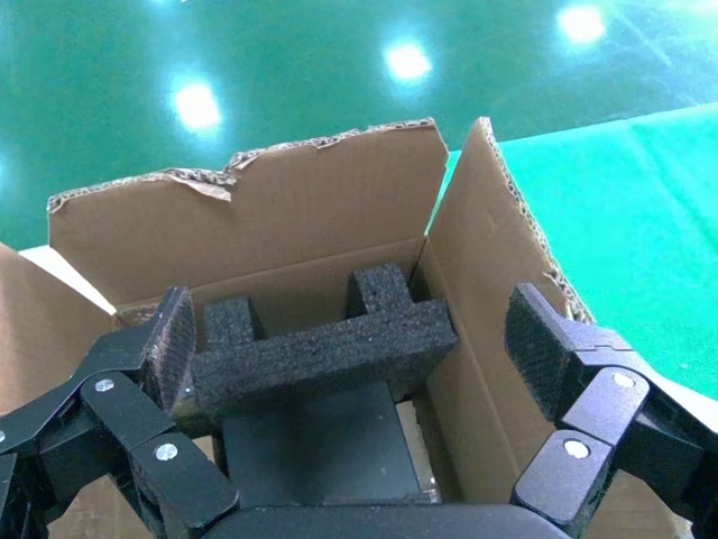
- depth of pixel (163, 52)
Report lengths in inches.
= 24.3
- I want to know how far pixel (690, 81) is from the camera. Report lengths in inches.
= 25.6
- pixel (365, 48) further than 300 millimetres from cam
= Yes
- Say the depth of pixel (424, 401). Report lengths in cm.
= 42.2
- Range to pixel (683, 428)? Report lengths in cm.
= 10.2
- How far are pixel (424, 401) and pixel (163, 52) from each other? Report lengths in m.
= 0.540
